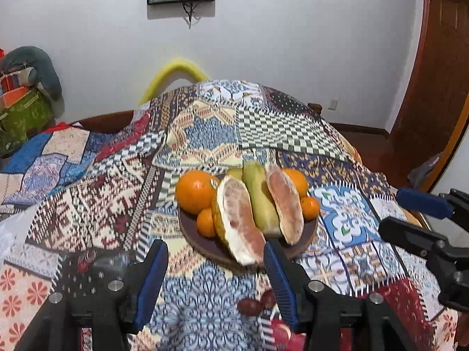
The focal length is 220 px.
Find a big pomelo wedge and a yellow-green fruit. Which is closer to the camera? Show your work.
Big pomelo wedge: at (234, 225), depth ~ 22.7 cm
Yellow-green fruit: at (266, 217), depth ~ 25.3 cm
Compare the depths: 22.7 < 25.3
Closer: big pomelo wedge
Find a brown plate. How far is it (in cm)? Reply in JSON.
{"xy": [211, 249], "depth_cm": 24.3}
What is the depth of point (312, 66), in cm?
129.5
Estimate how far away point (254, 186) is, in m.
0.280
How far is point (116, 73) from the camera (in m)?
1.166
